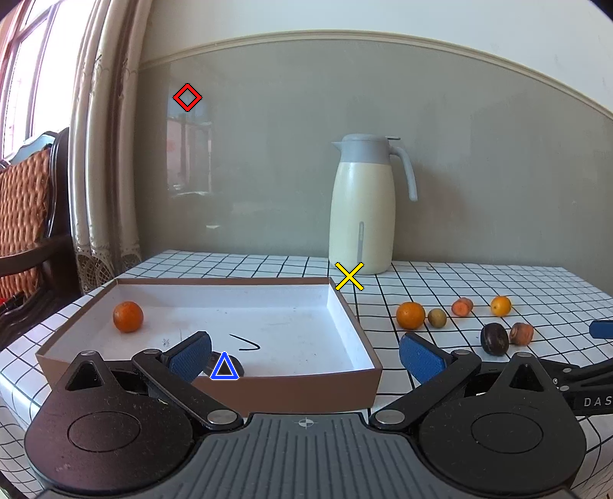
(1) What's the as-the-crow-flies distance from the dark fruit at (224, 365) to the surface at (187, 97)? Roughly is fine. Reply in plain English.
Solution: approx 68 cm
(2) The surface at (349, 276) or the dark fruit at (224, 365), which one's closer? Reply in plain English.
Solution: The dark fruit at (224, 365) is the nearer one.
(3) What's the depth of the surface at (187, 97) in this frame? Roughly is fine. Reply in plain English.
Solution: That's 61 cm.
